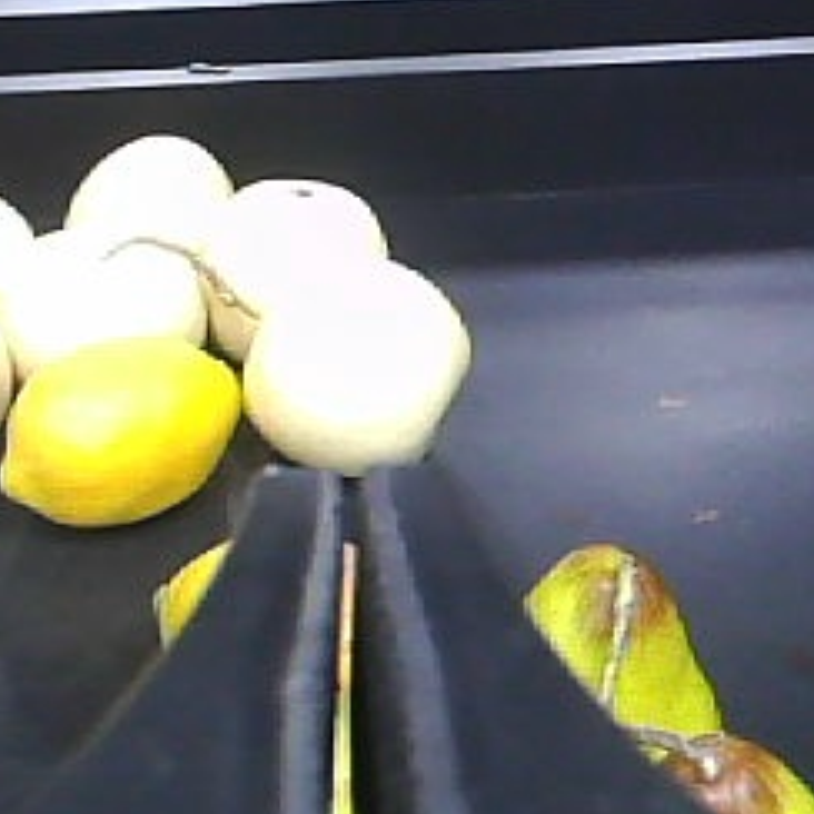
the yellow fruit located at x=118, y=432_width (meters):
0.080
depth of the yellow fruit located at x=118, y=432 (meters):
0.574
